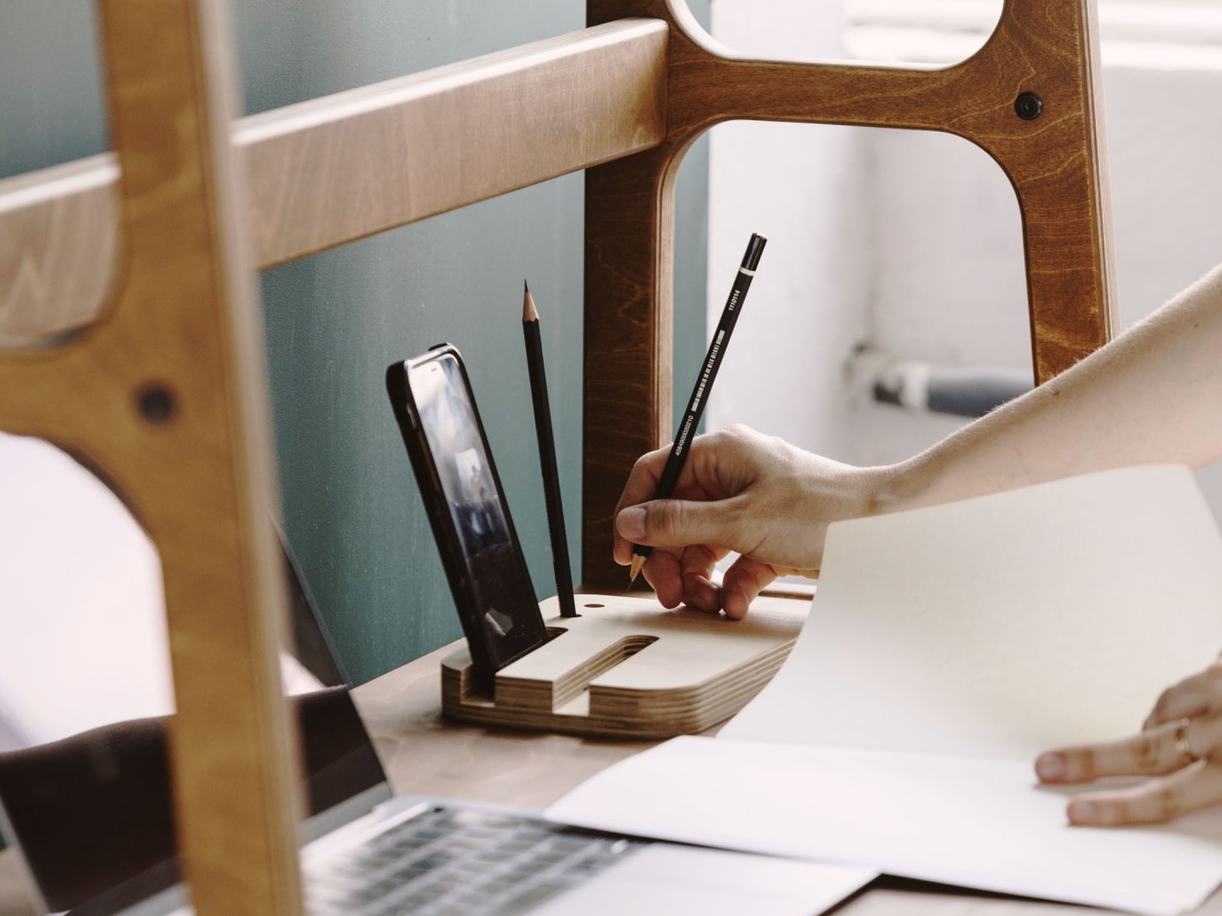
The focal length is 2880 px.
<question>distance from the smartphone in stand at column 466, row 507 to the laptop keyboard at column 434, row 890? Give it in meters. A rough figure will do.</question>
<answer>0.29 m</answer>
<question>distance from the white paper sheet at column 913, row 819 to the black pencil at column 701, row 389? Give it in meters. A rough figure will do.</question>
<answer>0.37 m</answer>
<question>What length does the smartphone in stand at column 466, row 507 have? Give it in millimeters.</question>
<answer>141 mm</answer>
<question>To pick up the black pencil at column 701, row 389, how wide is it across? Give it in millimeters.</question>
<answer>7 mm</answer>
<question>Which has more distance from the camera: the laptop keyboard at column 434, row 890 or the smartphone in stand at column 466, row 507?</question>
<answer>The smartphone in stand</answer>
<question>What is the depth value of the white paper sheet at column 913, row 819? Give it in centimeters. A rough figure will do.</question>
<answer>111 cm</answer>
